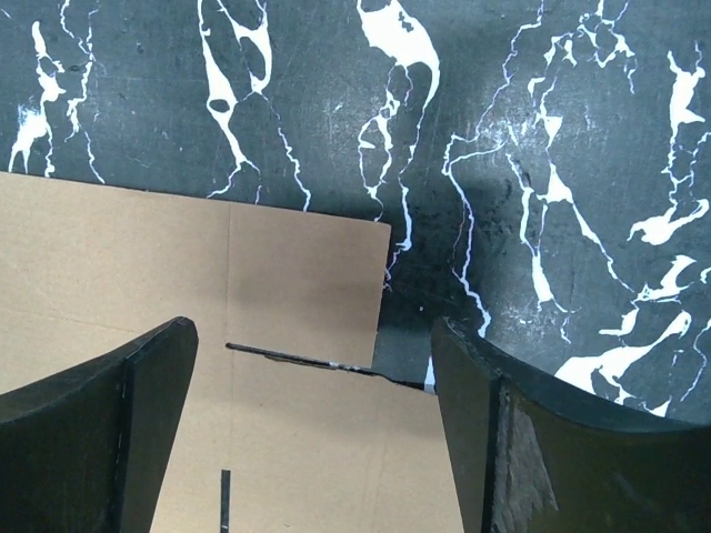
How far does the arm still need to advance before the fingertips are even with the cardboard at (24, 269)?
I'd say 0.049 m.
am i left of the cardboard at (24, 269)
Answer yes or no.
no
